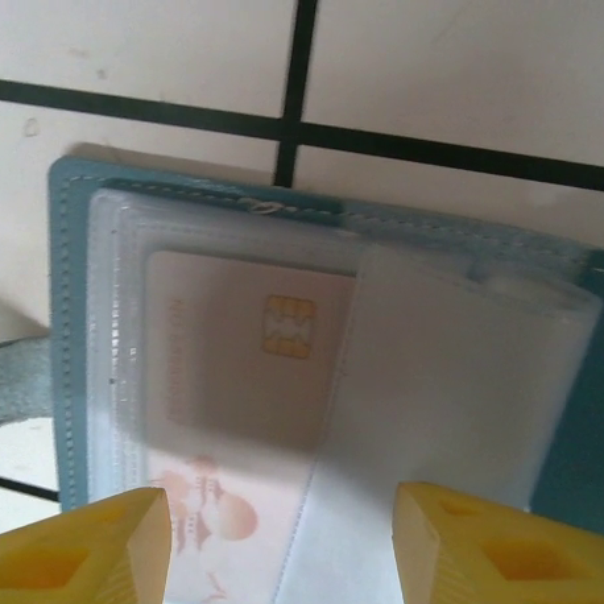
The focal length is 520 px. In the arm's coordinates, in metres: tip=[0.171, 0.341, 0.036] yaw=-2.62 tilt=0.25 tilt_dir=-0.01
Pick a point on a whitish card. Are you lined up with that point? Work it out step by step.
Whitish card: at (231, 383)
Where the gripper would land: (294, 472)
Error right in the image ~ -0.012 m
Error up in the image ~ 0.019 m
Image right, in the arm's axes = (cos(yaw), sin(yaw)) = (cos(-2.62), sin(-2.62)) = (-0.867, -0.498)
Image up, in the arm's axes = (-sin(yaw), cos(yaw)) = (0.498, -0.867)
Move = error right * image right + error up * image up = -0.012 * (-0.867, -0.498) + 0.019 * (0.498, -0.867) = (0.020, -0.010) m
Target = tip + move = (0.171, 0.341) + (0.020, -0.010) = (0.191, 0.331) m
Length of the move = sqrt(0.020**2 + (-0.010)**2) = 0.022 m
Lined up (within 0.02 m)? 0.022 >= 0.02, so no
